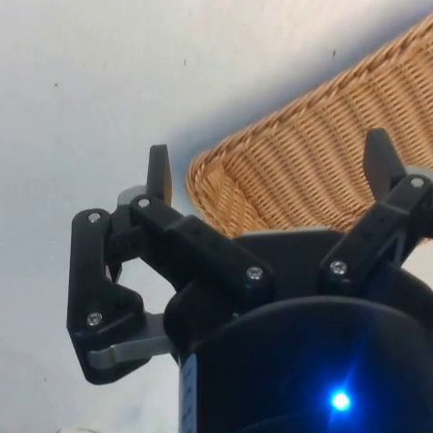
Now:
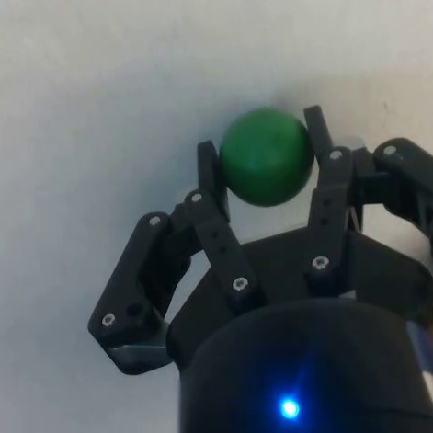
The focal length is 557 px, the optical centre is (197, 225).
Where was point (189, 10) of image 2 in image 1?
out of view
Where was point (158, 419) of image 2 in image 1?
[78, 196]
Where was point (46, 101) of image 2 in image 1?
out of view
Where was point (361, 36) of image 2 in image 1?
out of view
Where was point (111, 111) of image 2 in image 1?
out of view
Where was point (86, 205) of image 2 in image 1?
out of view
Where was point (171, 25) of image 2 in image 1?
out of view
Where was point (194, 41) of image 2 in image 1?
out of view
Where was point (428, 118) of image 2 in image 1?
out of view
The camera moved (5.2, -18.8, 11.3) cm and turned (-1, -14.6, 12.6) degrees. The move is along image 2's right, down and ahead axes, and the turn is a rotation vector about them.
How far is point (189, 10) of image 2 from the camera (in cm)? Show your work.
Match in image 1: out of view, so can't triangulate
Depth: about 25.3 cm
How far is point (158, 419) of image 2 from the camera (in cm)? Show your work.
Match in image 1: (78, 196)
Lens distortion: small
Without the rotation = (78, 196) rotated by (1, 14.6, -12.6) degrees = (216, 198)
Disparity in y = 198 - 419 = -221 px
Pixels from centre = 198 - 225 = -27 px
Depth = (focal length * move down - pixels from centre * move ahead) / disparity = (557 * (-18.8) - (-27) * 11.3) / (-221) = (-10471.6 - (-305.1)) / (-221) = -10166.5 / (-221) = 46.0 cm
